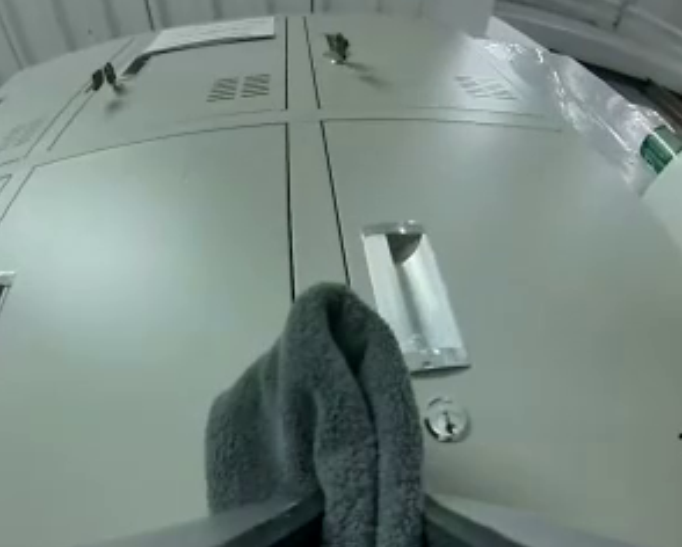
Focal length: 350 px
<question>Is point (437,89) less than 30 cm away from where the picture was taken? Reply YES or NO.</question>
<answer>NO</answer>
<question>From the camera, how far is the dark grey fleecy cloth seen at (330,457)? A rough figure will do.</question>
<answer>approximately 9 cm</answer>
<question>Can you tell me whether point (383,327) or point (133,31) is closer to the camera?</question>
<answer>point (383,327)</answer>
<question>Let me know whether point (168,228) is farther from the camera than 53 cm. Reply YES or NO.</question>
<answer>NO</answer>
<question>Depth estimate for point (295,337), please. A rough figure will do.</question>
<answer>approximately 11 cm</answer>
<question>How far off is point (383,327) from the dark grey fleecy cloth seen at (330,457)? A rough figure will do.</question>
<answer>approximately 5 cm</answer>
